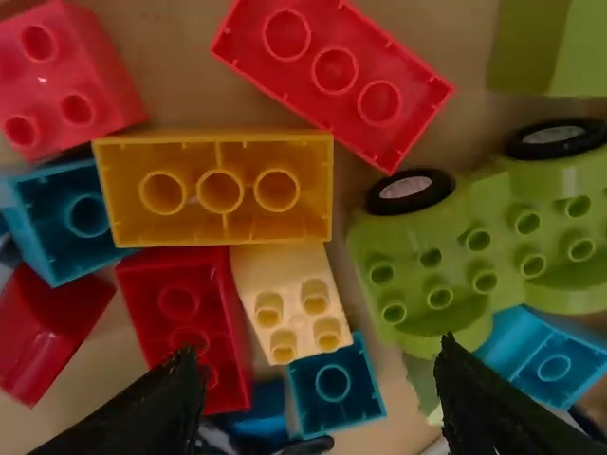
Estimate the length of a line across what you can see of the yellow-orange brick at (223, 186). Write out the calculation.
Real span ≈ 6.5 cm
Endpoints: (103, 190), (332, 183)
Span in pixels = √((332 − 103)² + (190 − 183)²) = 229 px
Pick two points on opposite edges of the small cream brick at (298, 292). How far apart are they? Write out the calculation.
Real span ≈ 3.2 cm
Endpoints: (245, 309), (334, 282)
Span in pixels = √((334 − 245)² + (309 − 282)²) = 93 px
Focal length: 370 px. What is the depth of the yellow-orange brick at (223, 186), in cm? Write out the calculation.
Distance from the camera = focal length × real span ÷ span in pixels = 370 × 6.5 ÷ 229 = 10.5 cm
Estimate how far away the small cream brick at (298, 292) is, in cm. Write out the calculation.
Distance from the camera = focal length × real span ÷ span in pixels = 370 × 3.2 ÷ 93 = 12.7 cm
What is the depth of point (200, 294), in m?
0.122
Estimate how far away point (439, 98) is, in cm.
10.9
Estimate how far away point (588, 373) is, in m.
0.146
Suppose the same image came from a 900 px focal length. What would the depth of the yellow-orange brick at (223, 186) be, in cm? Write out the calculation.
Distance from the camera = focal length × real span ÷ span in pixels = 900 × 6.5 ÷ 229 = 25.5 cm
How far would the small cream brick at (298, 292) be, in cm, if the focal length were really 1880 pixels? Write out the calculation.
Distance from the camera = focal length × real span ÷ span in pixels = 1880 × 3.2 ÷ 93 = 64.7 cm
